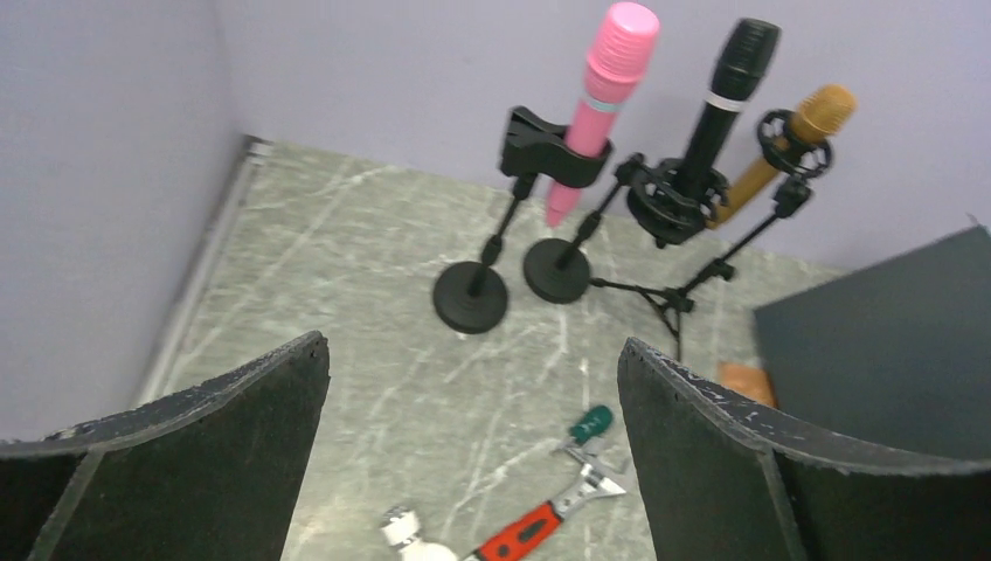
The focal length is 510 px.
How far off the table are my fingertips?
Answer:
around 0.489 metres
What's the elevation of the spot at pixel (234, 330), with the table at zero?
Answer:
around 0.000 metres
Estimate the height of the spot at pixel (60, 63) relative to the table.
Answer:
around 0.305 metres
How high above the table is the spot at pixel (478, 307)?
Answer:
around 0.016 metres
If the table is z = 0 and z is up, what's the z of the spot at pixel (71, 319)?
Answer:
around 0.143 metres
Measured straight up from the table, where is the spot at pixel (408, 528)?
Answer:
around 0.034 metres
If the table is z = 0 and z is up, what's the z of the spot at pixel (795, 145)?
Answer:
around 0.311 metres
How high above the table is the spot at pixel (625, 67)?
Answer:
around 0.417 metres
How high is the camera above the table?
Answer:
around 0.625 metres
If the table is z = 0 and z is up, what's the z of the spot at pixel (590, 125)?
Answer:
around 0.356 metres
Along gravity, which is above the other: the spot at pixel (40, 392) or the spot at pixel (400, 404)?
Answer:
the spot at pixel (40, 392)
